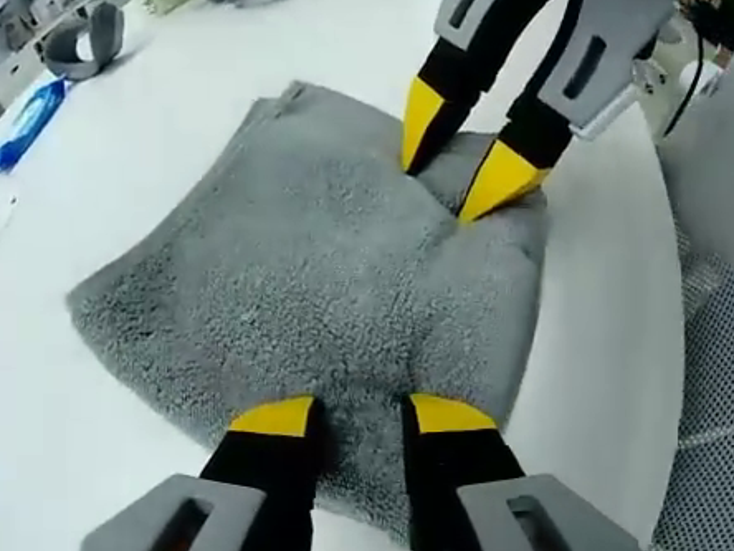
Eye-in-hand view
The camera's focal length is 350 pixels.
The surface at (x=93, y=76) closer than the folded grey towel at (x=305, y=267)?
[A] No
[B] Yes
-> [A] No
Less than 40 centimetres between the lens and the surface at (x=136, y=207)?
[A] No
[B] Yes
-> [B] Yes
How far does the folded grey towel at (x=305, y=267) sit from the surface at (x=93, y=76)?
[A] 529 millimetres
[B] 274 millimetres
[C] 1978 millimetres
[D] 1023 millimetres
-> [A] 529 millimetres
